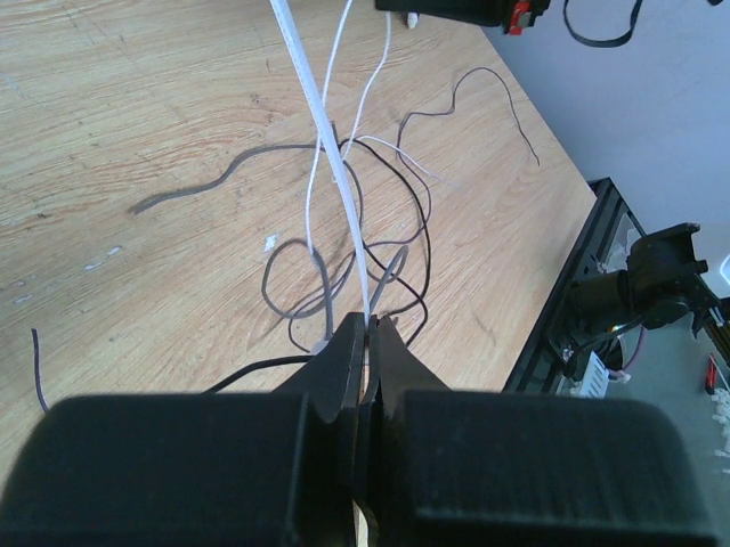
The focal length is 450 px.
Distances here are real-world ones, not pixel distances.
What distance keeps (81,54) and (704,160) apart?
0.786 meters

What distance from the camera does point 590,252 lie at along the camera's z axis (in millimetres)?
620

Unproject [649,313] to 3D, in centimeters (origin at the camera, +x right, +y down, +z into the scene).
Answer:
(30.0, 4.2, 46.7)

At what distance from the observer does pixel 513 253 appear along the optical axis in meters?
0.521

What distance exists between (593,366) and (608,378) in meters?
0.033

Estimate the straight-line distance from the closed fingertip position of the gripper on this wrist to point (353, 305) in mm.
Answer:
215

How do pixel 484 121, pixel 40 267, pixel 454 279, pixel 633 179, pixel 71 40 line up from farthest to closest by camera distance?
1. pixel 633 179
2. pixel 484 121
3. pixel 454 279
4. pixel 71 40
5. pixel 40 267

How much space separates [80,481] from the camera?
0.100 ft

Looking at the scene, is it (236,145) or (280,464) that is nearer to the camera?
(280,464)

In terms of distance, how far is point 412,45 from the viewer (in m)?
0.537

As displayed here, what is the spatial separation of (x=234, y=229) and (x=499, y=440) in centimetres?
31.4

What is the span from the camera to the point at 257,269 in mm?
325

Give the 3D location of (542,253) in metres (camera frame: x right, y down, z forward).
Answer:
(0.222, -0.026, 0.558)

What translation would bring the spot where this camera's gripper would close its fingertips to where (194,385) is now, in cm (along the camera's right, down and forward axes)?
(-10.0, 5.1, 12.6)

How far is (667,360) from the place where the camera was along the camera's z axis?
661mm

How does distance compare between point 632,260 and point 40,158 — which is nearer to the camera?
point 40,158

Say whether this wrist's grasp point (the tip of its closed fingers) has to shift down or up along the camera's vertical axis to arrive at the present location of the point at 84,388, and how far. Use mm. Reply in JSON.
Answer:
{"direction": "down", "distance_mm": 44}

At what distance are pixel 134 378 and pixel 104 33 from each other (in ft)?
0.801

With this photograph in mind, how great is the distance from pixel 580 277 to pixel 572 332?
9.7 centimetres

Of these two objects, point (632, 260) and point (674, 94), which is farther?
point (674, 94)

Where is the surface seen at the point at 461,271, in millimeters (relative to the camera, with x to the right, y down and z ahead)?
(98, -3, 456)

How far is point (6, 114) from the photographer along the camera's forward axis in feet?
0.859

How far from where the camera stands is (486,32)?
2.333 feet

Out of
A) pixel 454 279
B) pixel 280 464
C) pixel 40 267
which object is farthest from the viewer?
pixel 454 279

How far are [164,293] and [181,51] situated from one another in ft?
0.649

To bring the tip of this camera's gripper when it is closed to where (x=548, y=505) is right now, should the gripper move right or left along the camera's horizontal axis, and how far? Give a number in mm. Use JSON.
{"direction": "right", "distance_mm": 18}

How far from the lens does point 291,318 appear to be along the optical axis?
0.328m
